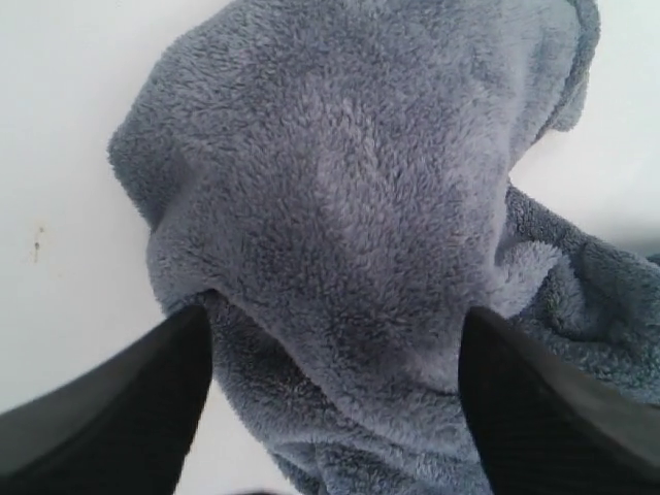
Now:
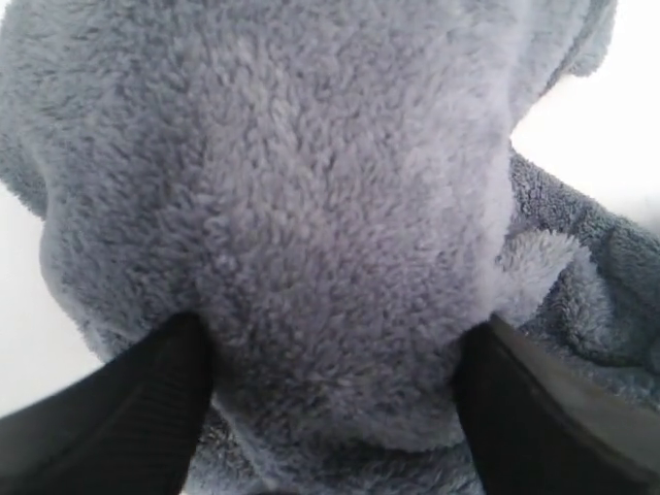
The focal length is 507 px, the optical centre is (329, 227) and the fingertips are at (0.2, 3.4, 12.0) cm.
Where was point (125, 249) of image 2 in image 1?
[249, 220]
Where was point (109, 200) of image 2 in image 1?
[245, 190]
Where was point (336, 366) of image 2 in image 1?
[396, 308]
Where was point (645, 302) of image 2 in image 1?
[607, 296]
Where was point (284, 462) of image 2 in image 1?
[357, 380]
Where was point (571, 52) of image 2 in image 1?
[553, 115]
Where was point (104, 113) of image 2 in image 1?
[250, 136]
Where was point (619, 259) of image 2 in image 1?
[589, 265]
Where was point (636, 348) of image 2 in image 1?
[600, 328]
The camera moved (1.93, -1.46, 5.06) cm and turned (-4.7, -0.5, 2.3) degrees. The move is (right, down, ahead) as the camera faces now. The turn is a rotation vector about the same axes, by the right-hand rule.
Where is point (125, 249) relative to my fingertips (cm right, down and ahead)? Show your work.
Same point in image 1: (249, 220)
Lens distortion: small
Corrected for the turn = (249, 220) rotated by (4.7, 0.5, -2.3) degrees = (252, 181)
Disparity in x = 252 - 125 = 127 px
Pixels from centre = 252 - 329 = -77 px
Depth = (focal length * move right - pixels from centre * move ahead) / disparity = (507 * 1.93 - (-77) * 5.06) / 127 = (978.51 - (-389.62)) / 127 = 1368.13 / 127 = 10.8 cm
Right of the camera = (x - centre x) * depth / focal length = (125 - 329) * 10.8 / 507 = -4.3 cm
Down from the camera = (y - centre y) * depth / focal length = (249 - 227) * 10.8 / 507 = 0.5 cm
Offset = (right, down, depth) - fingertips = (-4.3, 0.5, 10.8) - (0.2, 3.4, 12.0) = (-4.5, -2.9, -1.2) cm
Between the fingers? no
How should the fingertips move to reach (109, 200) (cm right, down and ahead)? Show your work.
Same point in image 1: (245, 190)
Lens distortion: small
Corrected for the turn = (245, 190) rotated by (4.7, 0.5, -2.3) degrees = (247, 151)
Disparity in x = 247 - 109 = 138 px
Pixels from centre = 247 - 329 = -82 px
Depth = (focal length * move right - pixels from centre * move ahead) / disparity = (507 * 1.93 - (-82) * 5.06) / 138 = (978.51 - (-414.92)) / 138 = 1393.43 / 138 = 10.1 cm
Right of the camera = (x - centre x) * depth / focal length = (109 - 329) * 10.1 / 507 = -4.4 cm
Down from the camera = (y - centre y) * depth / focal length = (200 - 227) * 10.1 / 507 = -0.5 cm
Offset = (right, down, depth) - fingertips = (-4.4, -0.5, 10.1) - (0.2, 3.4, 12.0) = (-4.6, -3.9, -1.9) cm
Between the fingers? no
